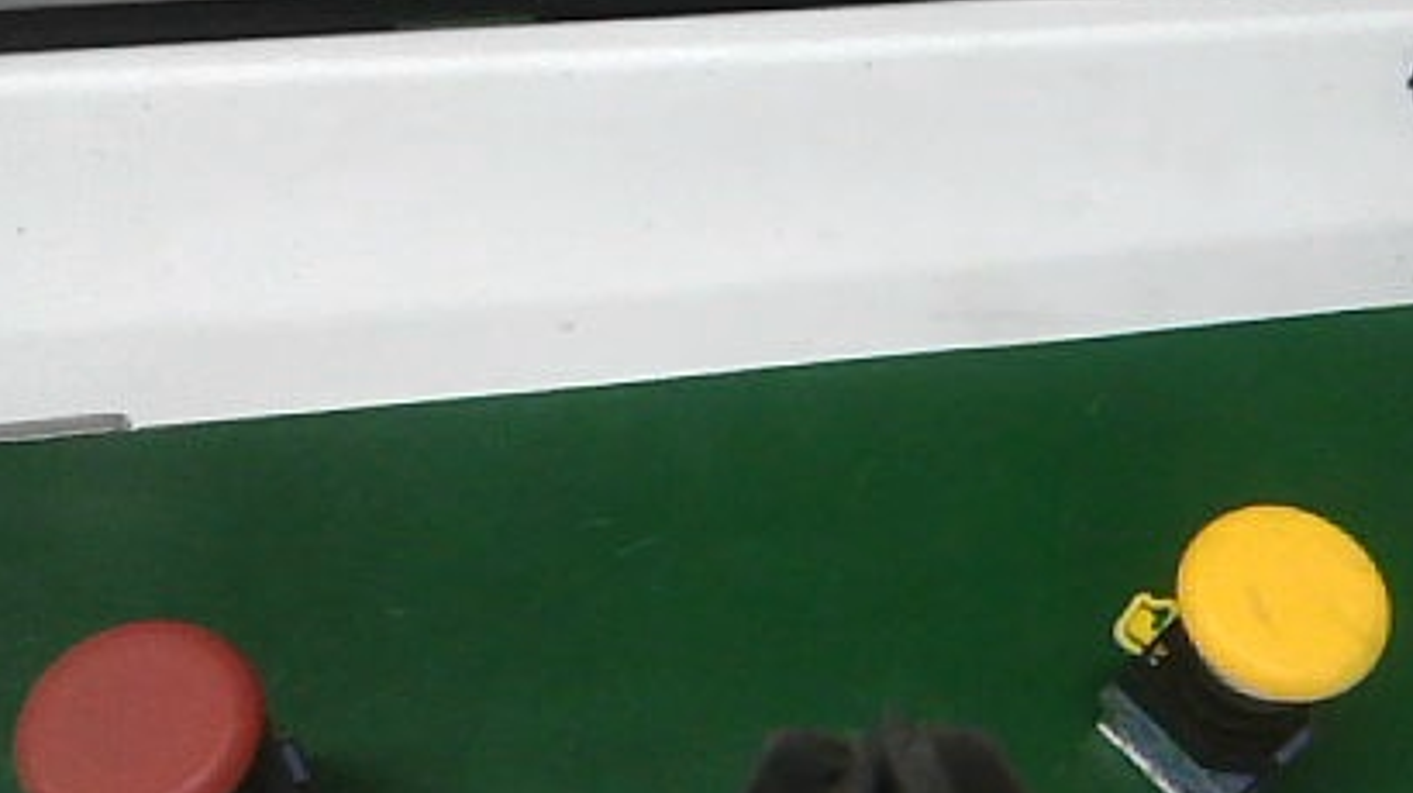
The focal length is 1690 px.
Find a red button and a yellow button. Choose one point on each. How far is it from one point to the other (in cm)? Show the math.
Red button: at (139, 729), depth ≈ 28.7 cm
Yellow button: at (1280, 598), depth ≈ 31.5 cm
Difference across the image ≈ 20.1 cm
Depth difference = 31.5 - 28.7 = 2.8 cm
Total distance = sqrt(difference across the image^2 + depth difference^2) = sqrt(20.1^2 + 2.8^2) = 20.3 cm
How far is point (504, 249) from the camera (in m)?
0.495
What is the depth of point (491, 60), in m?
0.529
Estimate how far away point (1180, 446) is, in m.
0.400
